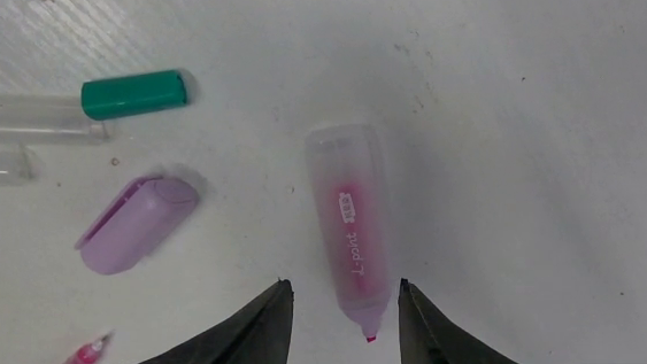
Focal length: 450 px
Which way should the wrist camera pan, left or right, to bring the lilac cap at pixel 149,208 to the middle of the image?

Left

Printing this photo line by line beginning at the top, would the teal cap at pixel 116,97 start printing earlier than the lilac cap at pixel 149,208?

Yes

